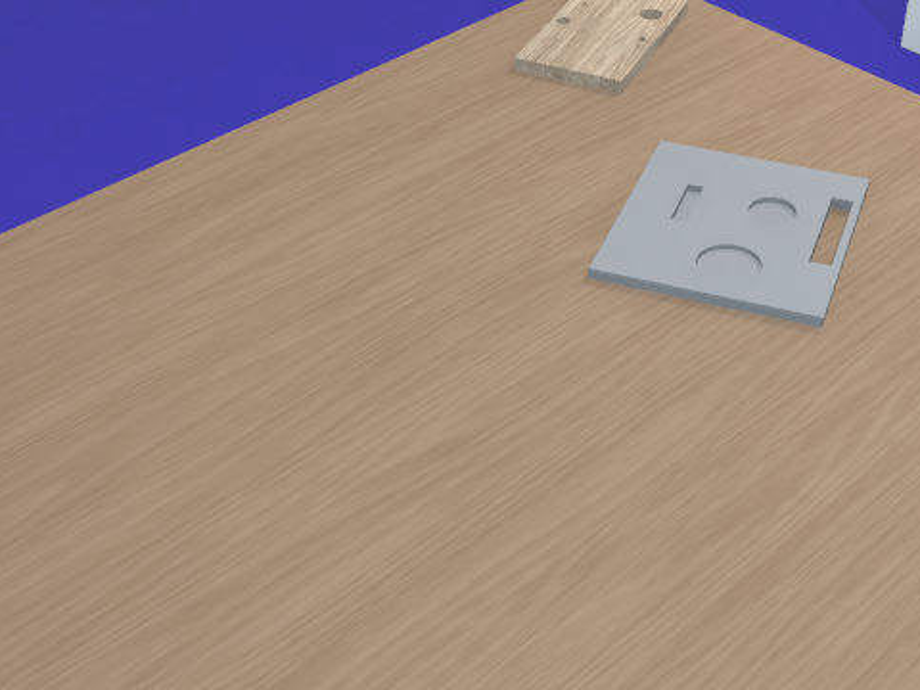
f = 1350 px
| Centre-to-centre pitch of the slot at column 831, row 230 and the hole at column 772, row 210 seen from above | 4.2 centimeters |
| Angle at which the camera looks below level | 41° |
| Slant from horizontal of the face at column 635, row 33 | 0° |
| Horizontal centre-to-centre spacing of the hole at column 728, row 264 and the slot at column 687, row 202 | 7.1 centimeters |
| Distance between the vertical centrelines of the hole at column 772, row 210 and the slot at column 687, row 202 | 5.6 centimeters |
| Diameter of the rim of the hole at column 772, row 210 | 3.2 centimeters |
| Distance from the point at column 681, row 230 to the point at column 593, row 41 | 25.4 centimeters |
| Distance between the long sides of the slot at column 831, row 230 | 1.5 centimeters |
